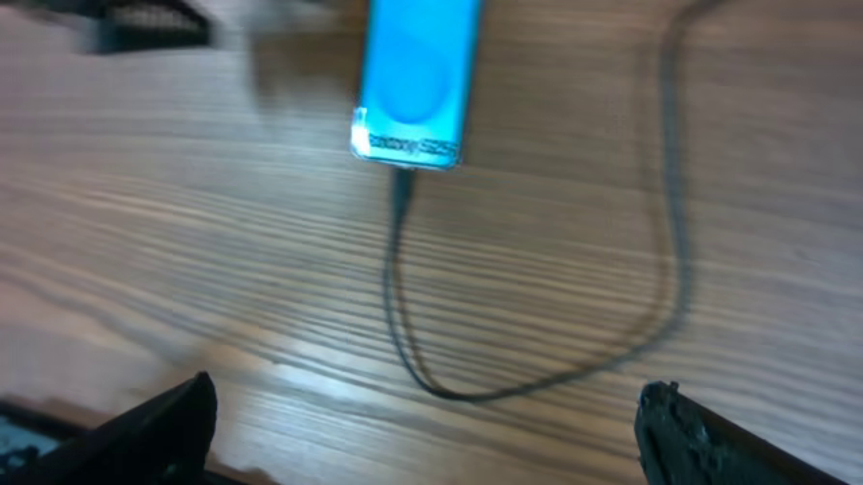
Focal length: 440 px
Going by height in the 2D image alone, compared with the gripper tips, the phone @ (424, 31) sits higher.
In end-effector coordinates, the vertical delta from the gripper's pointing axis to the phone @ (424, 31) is 8 centimetres up.
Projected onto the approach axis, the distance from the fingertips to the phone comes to 23 centimetres.
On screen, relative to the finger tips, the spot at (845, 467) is lower.
